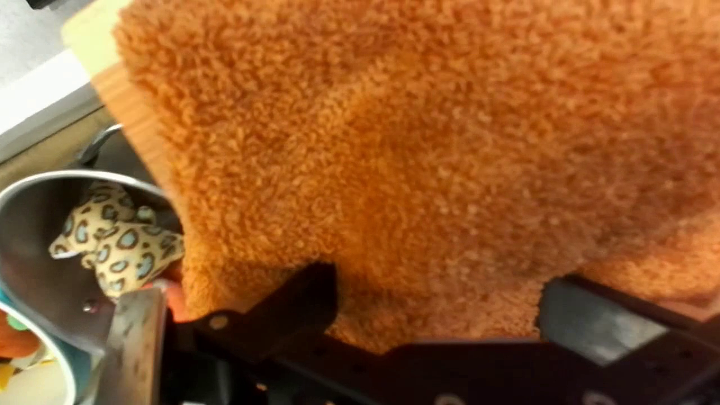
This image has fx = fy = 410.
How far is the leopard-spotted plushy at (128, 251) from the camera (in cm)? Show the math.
Real span: about 5.7 cm
Edges: (72, 211), (159, 274)
Span in the image = sqrt((159 - 72)^2 + (274 - 211)^2) = 107 px
Depth = focal length * real span / span in the image = 410 * 5.7 / 107 = 21.8 cm
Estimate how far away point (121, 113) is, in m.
0.13
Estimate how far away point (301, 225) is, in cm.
12.0
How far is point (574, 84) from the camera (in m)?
0.09
